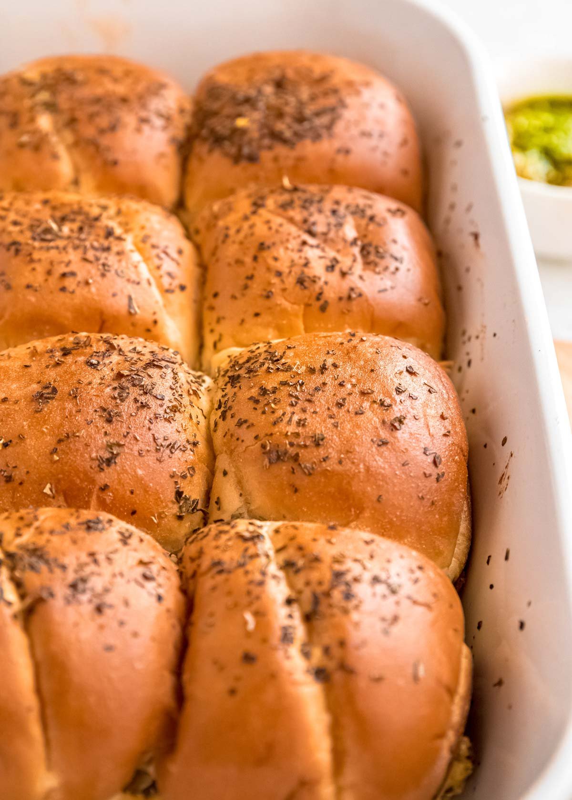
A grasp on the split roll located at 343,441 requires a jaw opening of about 60 mm.
